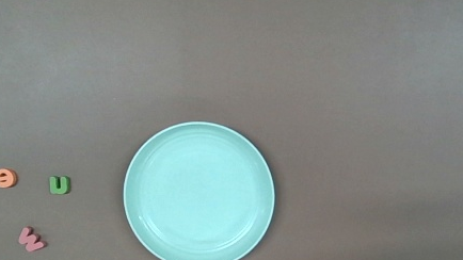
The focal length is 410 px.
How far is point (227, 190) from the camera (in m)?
0.565
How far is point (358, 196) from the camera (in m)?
0.570
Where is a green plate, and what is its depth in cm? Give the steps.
Position in the image: (200, 196)
Edge pixels: (123, 196), (275, 196)
Span in pixels = 275 - 123 = 152 px
Actual span ≈ 20.1 cm
Depth = focal length × actual span / span in pixels = 410 × 20.1 / 152 = 54.2 cm
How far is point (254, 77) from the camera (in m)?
0.542
